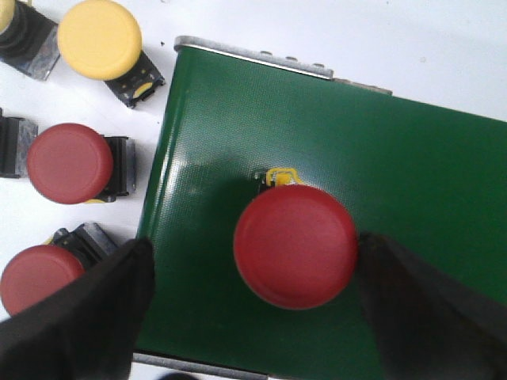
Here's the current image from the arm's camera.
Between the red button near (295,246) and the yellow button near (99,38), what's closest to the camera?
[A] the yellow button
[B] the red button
B
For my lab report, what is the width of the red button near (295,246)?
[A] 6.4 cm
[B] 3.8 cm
B
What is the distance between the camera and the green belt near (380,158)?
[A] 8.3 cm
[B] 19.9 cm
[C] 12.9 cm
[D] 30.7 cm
B
